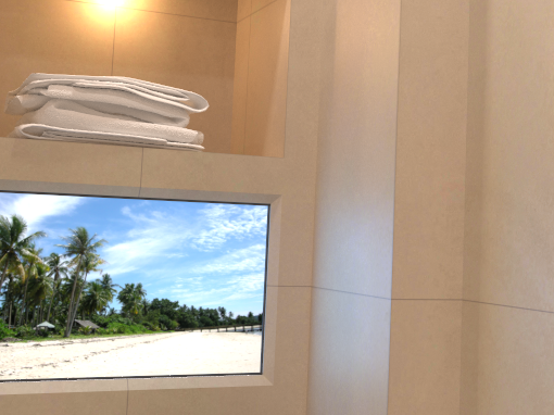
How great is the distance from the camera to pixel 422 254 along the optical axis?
69.8 inches

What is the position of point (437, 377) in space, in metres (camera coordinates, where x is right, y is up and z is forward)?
(0.30, -0.31, 1.78)

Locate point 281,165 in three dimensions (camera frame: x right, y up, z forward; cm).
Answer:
(1, 9, 208)

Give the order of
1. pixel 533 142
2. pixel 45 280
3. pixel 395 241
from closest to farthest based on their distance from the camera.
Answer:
pixel 533 142 → pixel 395 241 → pixel 45 280

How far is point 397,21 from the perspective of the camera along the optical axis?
178 cm

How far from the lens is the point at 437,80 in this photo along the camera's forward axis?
5.87ft

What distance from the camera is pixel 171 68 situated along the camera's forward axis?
238 centimetres

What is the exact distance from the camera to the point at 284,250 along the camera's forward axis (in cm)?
208

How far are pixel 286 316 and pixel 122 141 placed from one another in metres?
0.50

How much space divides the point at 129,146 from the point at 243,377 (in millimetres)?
536

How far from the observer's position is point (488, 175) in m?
1.73

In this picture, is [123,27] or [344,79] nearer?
[344,79]

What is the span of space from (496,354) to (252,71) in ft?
3.15

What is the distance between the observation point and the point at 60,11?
7.50ft

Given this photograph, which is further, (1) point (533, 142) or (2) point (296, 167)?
(2) point (296, 167)

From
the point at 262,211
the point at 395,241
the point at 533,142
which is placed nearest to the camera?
the point at 533,142

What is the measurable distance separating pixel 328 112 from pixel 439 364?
59 cm

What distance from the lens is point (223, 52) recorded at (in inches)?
95.5

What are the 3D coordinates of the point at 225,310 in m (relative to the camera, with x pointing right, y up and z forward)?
(-0.11, -0.21, 2.05)

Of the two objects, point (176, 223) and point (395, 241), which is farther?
point (176, 223)

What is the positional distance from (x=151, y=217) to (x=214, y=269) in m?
0.17

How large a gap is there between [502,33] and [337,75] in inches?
16.7

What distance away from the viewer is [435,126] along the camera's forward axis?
5.86 ft
